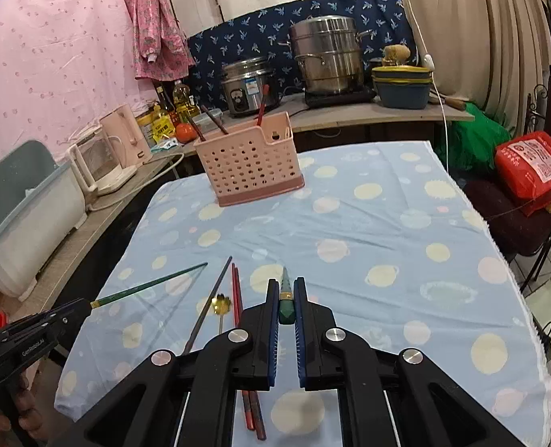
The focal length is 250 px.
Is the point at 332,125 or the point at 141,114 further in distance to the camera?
the point at 141,114

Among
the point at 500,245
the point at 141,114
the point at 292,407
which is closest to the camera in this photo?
the point at 292,407

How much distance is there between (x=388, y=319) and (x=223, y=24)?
4.664 feet

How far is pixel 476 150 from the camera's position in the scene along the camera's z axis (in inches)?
26.97

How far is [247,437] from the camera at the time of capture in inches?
6.64

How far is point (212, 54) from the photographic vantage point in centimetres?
109.9

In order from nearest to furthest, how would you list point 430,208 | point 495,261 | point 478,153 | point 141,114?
point 495,261, point 430,208, point 478,153, point 141,114

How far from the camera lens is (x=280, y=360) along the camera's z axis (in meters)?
0.231

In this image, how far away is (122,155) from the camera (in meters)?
0.750

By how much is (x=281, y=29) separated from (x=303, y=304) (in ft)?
4.376

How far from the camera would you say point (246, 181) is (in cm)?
48.3

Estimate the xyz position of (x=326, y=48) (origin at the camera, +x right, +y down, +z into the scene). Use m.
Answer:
(0.175, -0.635, 0.724)

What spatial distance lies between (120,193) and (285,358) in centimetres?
66.6

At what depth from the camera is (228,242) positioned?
0.414m

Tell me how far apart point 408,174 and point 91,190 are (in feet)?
2.898

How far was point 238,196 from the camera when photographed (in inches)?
19.81

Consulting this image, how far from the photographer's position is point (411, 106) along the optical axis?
685 mm

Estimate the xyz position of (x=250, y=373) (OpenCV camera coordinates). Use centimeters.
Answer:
(-0.8, 4.2, 6.1)

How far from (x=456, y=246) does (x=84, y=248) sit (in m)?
0.703

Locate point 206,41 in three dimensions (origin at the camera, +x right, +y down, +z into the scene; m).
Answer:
(-0.385, -0.980, 1.047)

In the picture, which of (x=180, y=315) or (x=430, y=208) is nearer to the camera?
(x=180, y=315)

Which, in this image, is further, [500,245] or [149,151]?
[149,151]

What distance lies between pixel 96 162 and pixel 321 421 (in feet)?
3.660
